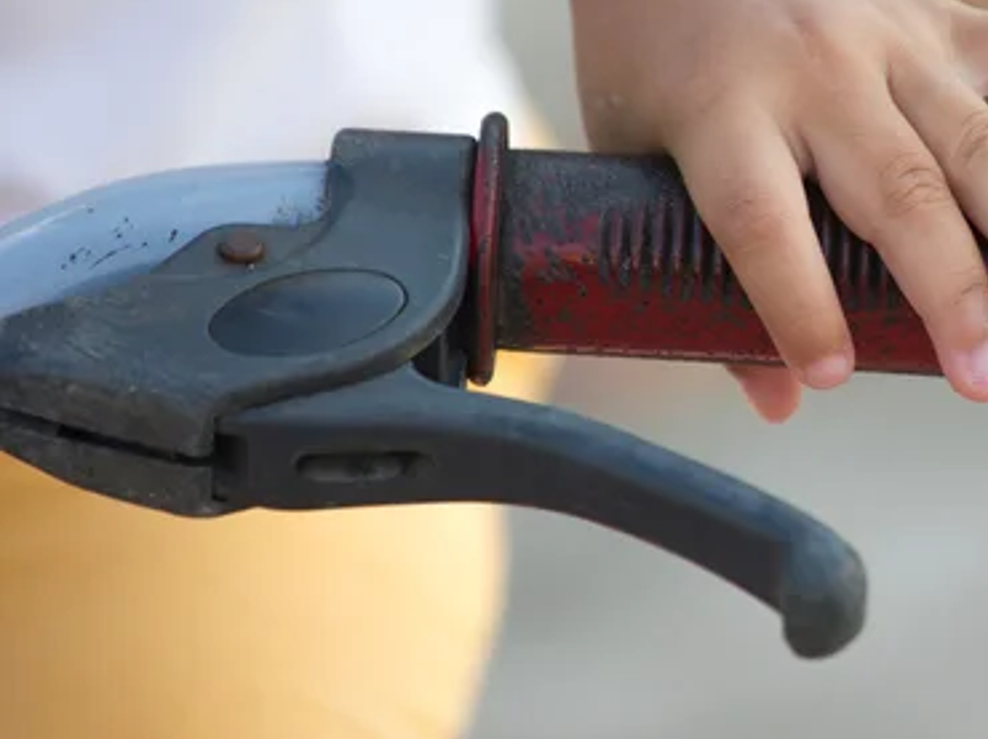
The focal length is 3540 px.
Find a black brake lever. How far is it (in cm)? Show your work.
Location: (554, 478)
Opposite edges: (228, 420), (863, 574)
Apparent span = √((863 - 228)² + (574 - 420)²) = 653 px
Physical span ≈ 9.2 cm
Distance = focal length · physical span / apparent span = 3540 · 9.2 / 653 = 49.9 cm
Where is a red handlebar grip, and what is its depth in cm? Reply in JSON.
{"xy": [695, 305], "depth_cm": 57.9}
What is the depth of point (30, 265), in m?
0.559
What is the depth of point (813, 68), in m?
0.619
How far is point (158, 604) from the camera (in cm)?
66.1
